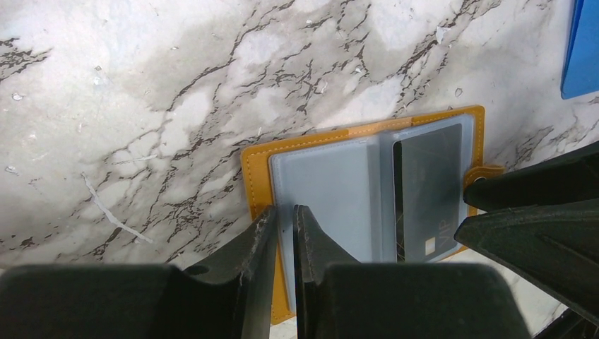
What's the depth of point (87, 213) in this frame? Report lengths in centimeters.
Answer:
Approx. 13.3 centimeters
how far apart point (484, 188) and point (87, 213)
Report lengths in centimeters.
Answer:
Approx. 21.7 centimeters
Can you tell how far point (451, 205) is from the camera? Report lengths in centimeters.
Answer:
Approx. 19.7 centimeters
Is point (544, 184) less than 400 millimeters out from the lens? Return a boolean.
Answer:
True
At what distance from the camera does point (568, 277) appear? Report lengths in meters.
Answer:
Approx. 0.141 meters
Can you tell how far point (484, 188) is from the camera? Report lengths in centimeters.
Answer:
Approx. 19.1 centimeters
